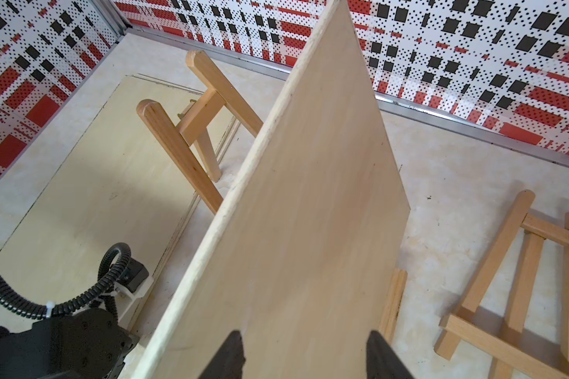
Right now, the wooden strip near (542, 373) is 15.5 inches from the gripper tips.
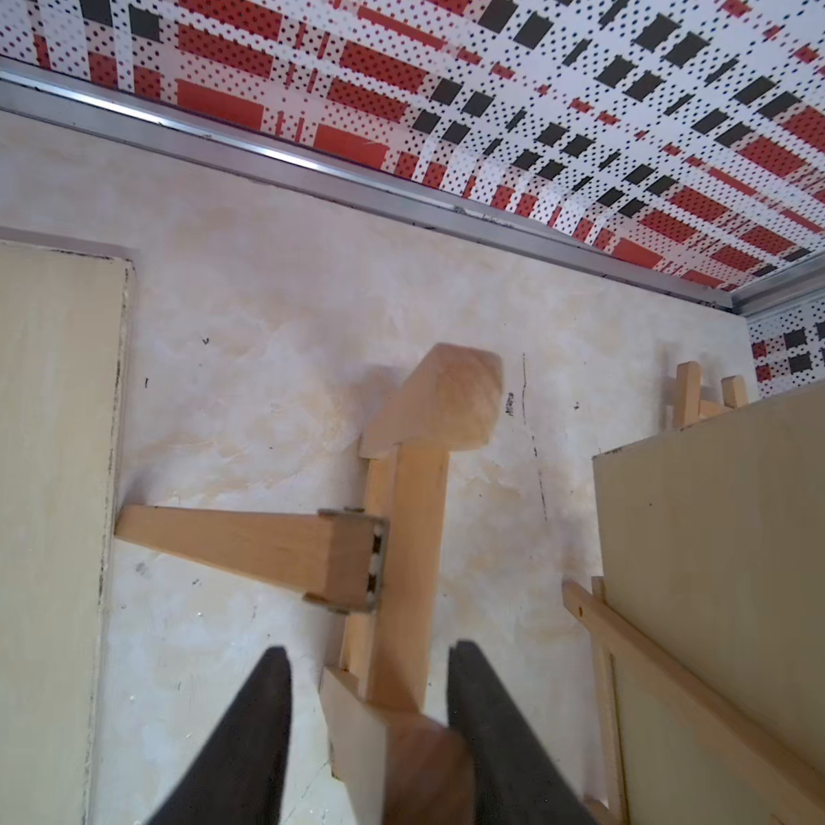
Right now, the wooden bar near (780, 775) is 7.6 inches from the gripper tips.
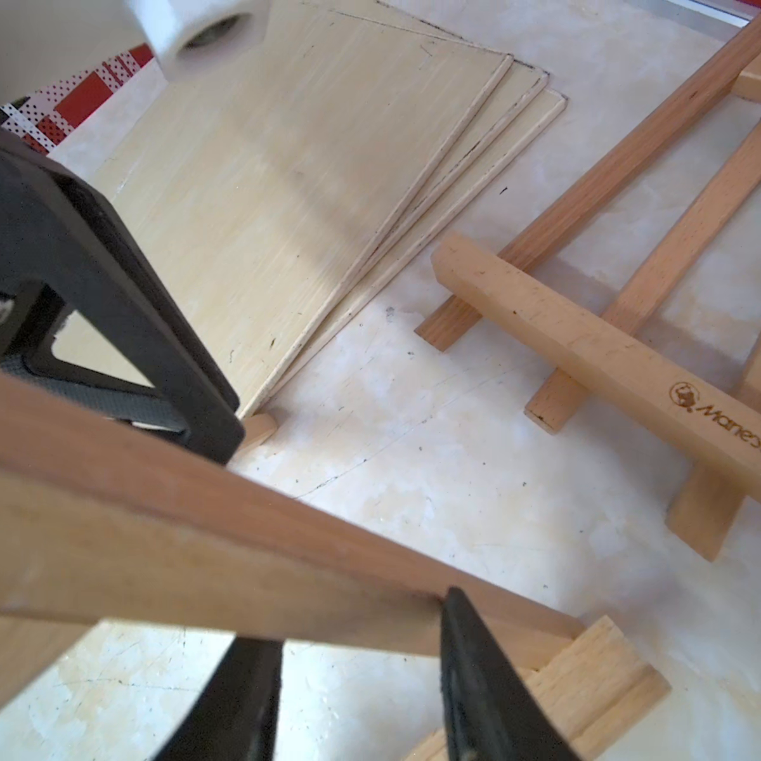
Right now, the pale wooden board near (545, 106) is 13.3 inches from the gripper tips.
